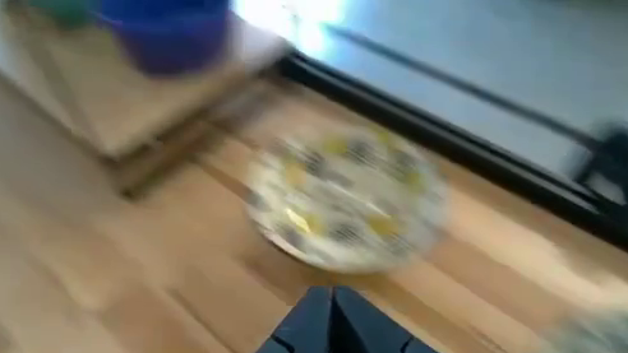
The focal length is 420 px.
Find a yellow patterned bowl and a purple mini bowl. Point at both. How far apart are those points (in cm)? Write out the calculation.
Yellow patterned bowl: pixel (346, 199), depth ~ 30.1 cm
Purple mini bowl: pixel (174, 38), depth ~ 30.9 cm
Gap in the image plane ~ 17.5 cm
Depth gap = 30.9 - 30.1 = 0.8 cm
Straight-line distance = sqrt(gap in the image plane**2 + depth gap**2) = sqrt(17.5**2 + 0.8**2) = 17.5 cm
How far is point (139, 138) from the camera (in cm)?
30.6
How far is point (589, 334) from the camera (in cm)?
25.2
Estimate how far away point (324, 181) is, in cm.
29.8
